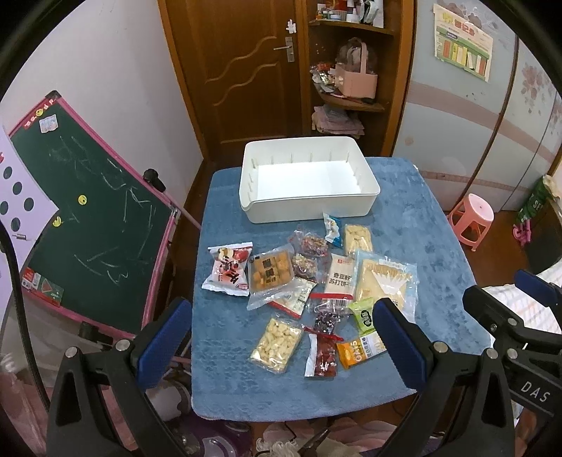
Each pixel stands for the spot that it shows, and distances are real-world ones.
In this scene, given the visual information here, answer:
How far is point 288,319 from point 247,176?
36.4 centimetres

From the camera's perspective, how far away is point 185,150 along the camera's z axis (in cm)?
139.3

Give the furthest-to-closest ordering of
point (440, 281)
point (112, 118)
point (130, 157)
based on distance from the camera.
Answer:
point (130, 157), point (112, 118), point (440, 281)

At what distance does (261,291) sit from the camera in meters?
0.366

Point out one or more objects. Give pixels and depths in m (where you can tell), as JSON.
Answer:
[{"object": "large clear cracker bag", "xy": [385, 281]}, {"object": "brown biscuit pack", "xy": [270, 276], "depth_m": 0.388}, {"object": "green chalkboard easel", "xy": [91, 225]}, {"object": "empty white bin", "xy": [309, 179], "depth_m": 0.586}, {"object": "blue-towelled table", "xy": [422, 246], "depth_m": 0.439}, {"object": "red-and-white packet", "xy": [228, 269], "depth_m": 0.397}]

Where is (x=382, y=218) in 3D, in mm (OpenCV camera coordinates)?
(256, -49, 493)

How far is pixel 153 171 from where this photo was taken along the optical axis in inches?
25.50

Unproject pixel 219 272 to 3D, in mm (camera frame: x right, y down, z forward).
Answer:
(-113, 64, 395)

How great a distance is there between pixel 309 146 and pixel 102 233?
0.654 meters

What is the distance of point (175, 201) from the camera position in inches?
29.69

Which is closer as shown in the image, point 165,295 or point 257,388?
point 257,388

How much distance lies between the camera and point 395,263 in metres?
0.380

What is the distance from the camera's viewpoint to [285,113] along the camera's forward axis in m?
1.418

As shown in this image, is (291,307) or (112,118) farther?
(112,118)

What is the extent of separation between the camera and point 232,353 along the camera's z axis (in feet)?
1.161

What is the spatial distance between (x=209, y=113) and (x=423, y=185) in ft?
4.956

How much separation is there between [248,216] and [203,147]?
146.5cm

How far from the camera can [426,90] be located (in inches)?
24.90
